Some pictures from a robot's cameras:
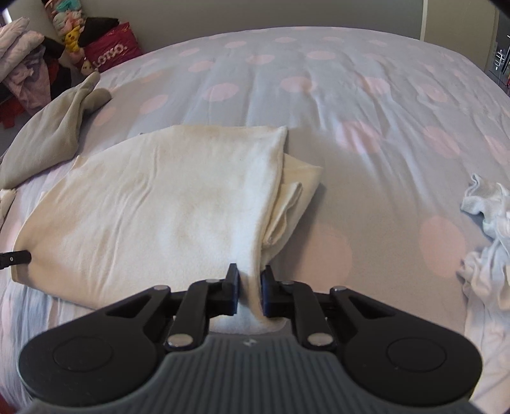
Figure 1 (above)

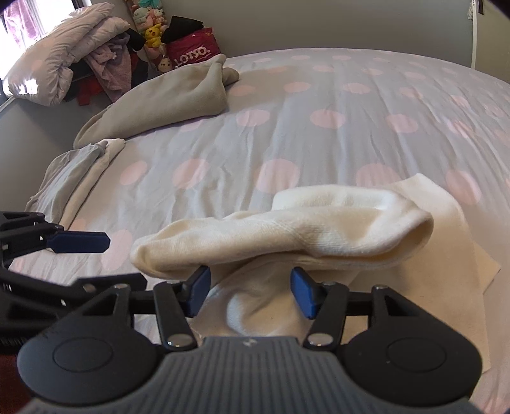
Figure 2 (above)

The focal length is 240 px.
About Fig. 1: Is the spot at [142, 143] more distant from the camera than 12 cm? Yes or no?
yes
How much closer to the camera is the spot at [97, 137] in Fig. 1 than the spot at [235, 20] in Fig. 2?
92.4 cm
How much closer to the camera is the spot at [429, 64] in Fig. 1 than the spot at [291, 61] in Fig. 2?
27.5 cm
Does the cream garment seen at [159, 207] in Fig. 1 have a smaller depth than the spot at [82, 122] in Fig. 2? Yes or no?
yes
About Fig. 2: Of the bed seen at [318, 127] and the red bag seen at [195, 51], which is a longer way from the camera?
the red bag
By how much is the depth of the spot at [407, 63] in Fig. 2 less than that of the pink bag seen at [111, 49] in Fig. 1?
52.8 cm
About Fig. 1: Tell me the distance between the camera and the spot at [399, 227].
around 22.5 cm
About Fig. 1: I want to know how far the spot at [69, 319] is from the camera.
around 21.3 cm
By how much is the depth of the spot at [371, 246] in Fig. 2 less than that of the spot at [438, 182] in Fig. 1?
12.4 cm
